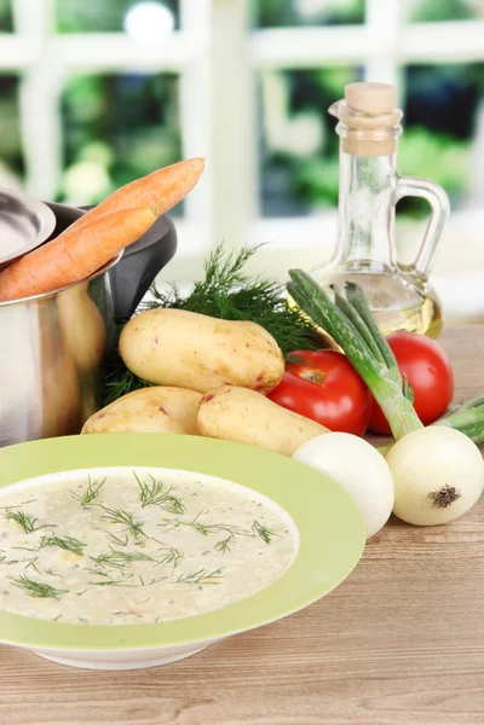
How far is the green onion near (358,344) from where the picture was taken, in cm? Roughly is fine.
102 cm
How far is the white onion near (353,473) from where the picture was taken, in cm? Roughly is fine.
90 cm
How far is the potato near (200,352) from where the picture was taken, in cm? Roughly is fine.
100 cm
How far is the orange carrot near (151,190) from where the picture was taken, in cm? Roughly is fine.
100 cm
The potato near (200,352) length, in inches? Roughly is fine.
4 in
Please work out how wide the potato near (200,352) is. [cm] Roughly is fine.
4 cm
